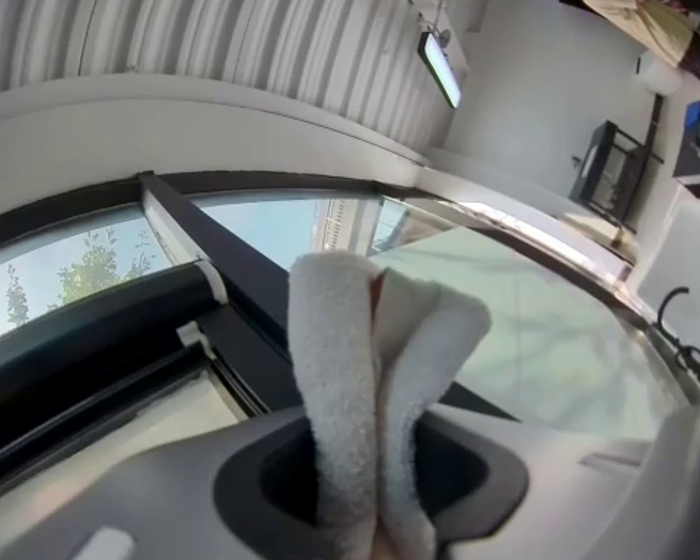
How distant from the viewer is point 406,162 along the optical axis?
2.103 metres

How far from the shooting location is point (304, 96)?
1172 mm

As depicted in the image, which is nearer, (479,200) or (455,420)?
(455,420)

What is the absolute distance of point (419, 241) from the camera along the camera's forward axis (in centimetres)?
80.0

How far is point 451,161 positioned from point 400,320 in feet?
9.945

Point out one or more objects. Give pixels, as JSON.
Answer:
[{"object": "cloth", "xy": [378, 360]}]

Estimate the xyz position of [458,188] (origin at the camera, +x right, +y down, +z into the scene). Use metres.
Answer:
(1.147, -0.985, 2.117)

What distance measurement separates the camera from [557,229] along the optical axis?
1.569 m

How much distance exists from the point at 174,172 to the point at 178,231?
815 mm

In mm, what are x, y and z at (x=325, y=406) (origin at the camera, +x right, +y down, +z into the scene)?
(-9, 46, 73)

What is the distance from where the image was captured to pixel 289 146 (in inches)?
44.23

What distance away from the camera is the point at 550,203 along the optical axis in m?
1.818

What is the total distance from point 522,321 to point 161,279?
2.258 ft

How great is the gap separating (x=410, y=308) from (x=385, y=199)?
1.742 meters

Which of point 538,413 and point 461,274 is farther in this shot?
point 461,274

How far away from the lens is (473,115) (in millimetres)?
2335

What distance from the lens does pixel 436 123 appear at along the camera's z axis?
250.4 centimetres

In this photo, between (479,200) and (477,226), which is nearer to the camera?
(477,226)
